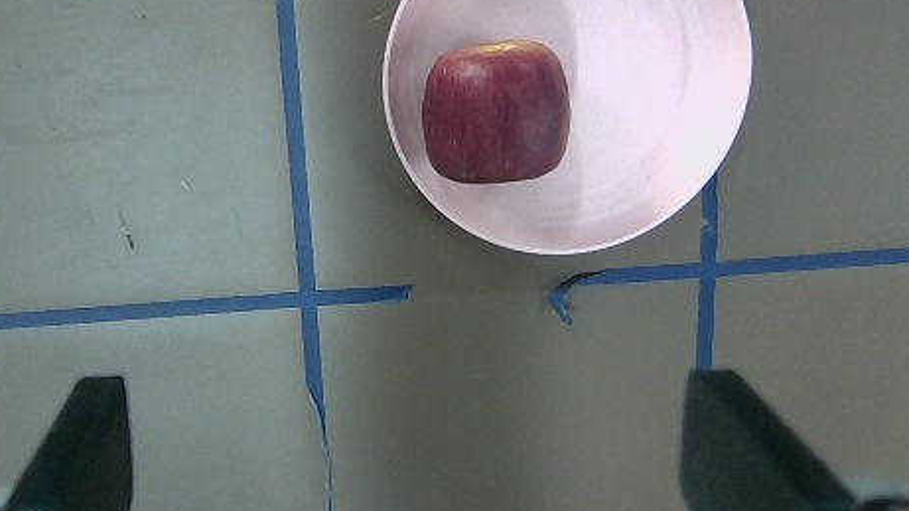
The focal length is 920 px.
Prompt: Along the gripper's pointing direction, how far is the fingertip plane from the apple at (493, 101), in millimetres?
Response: 295mm

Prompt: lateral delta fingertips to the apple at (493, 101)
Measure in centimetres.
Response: right 5.7cm

